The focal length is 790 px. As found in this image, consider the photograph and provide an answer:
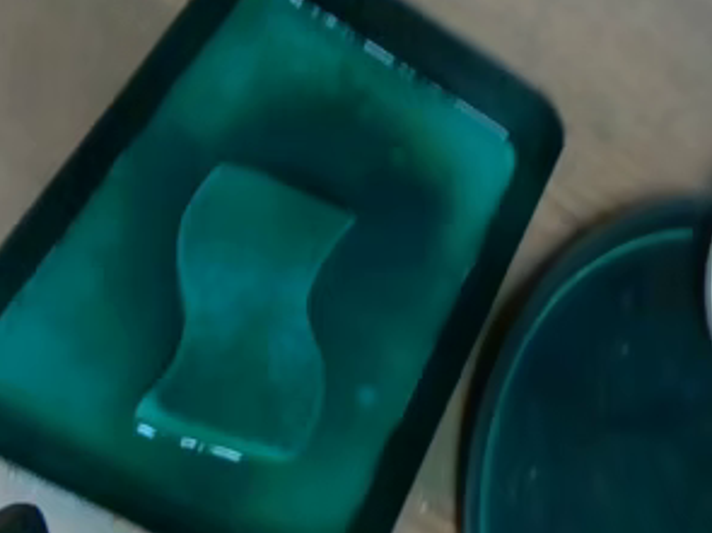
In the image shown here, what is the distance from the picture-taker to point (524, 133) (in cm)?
41.0

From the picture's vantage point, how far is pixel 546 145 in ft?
1.304

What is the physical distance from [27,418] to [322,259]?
0.142 metres

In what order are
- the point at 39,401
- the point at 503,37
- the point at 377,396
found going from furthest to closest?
the point at 503,37, the point at 377,396, the point at 39,401

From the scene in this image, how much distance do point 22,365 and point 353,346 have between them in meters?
0.140

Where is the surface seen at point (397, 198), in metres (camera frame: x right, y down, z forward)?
(0.022, -0.034, 0.397)

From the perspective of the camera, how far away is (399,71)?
0.416 metres

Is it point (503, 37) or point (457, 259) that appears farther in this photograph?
point (503, 37)

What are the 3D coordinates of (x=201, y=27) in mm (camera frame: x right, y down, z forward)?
(-73, -114, 383)

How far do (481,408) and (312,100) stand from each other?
175 millimetres

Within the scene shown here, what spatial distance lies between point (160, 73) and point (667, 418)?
0.310 metres

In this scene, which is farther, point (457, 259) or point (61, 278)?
point (457, 259)

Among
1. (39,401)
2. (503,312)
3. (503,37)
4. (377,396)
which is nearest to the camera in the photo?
(39,401)

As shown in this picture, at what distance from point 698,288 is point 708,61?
0.157 metres

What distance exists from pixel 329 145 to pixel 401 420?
14.0cm

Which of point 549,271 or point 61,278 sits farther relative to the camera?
point 549,271

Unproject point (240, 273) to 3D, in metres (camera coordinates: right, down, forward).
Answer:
(-0.051, 0.003, 0.362)

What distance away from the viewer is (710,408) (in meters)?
0.416

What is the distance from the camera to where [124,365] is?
1.121ft

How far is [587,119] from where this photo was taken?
0.447 m

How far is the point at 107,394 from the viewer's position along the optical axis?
337 millimetres

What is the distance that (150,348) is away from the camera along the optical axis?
34.7cm

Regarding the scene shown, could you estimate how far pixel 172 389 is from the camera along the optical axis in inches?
13.50
